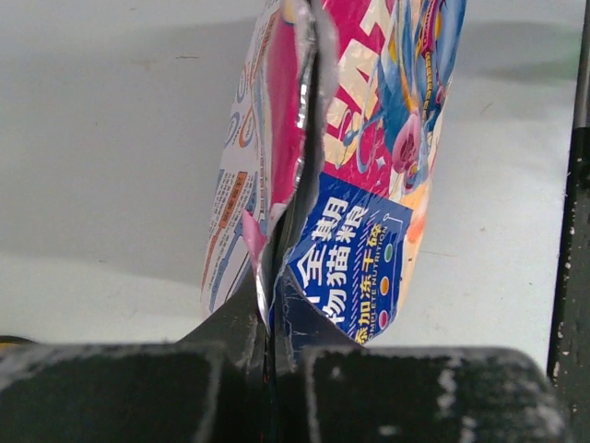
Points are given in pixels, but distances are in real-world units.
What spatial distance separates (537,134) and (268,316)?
395mm

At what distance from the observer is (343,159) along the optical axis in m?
0.160

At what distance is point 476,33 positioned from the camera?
1.289 feet

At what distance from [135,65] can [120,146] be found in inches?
3.56

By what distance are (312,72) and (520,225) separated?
0.362 meters

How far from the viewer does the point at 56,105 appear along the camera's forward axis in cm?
43.5

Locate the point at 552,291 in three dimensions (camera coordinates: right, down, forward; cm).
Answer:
(24.7, 6.7, 38.8)

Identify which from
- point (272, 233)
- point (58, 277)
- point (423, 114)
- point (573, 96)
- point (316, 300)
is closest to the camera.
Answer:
point (272, 233)

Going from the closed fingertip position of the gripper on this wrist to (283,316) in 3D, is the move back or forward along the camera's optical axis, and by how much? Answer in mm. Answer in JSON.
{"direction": "back", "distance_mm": 56}

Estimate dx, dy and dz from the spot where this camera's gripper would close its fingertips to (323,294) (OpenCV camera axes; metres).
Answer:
(0.021, 0.015, 0.029)

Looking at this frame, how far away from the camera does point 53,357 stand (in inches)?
1.29

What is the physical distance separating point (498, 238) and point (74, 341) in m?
0.465

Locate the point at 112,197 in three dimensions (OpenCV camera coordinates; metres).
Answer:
(-0.202, -0.026, 0.429)

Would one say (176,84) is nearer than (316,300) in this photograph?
No

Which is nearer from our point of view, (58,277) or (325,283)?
(325,283)

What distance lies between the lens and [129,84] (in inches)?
16.77

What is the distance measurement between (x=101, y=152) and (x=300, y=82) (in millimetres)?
395

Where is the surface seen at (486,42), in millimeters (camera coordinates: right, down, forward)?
(186, -174, 392)

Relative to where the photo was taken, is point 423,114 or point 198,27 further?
point 198,27

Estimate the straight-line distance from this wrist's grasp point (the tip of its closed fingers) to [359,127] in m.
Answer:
0.069

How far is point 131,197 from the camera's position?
0.427 m

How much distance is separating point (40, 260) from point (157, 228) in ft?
0.483

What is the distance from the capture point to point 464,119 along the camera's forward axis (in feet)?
1.295

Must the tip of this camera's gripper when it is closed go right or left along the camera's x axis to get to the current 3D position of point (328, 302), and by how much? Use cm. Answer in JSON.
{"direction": "right", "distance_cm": 2.4}

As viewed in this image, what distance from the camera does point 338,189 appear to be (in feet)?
0.540

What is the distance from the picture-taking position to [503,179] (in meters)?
0.392

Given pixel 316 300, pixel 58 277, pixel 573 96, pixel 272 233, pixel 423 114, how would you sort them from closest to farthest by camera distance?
1. pixel 272 233
2. pixel 316 300
3. pixel 423 114
4. pixel 573 96
5. pixel 58 277
